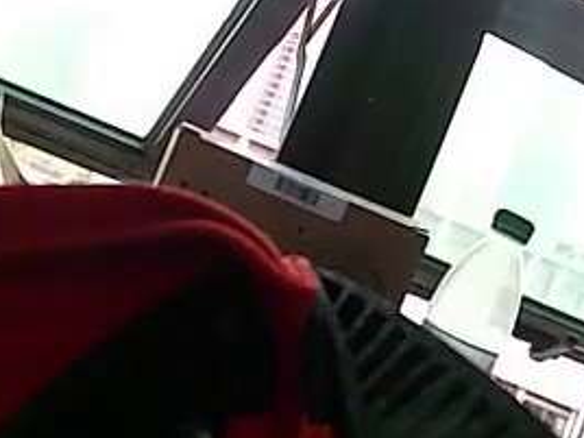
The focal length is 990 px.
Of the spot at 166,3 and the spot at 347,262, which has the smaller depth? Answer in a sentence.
From the camera's viewpoint, the closer of the spot at 166,3 and the spot at 347,262 is the spot at 347,262.

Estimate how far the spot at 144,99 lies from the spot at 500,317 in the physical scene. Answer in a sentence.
From the spot at 500,317 to the spot at 144,99 it is 398 mm.

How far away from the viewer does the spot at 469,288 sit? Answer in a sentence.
In camera coordinates, the spot at 469,288 has a depth of 626 mm.

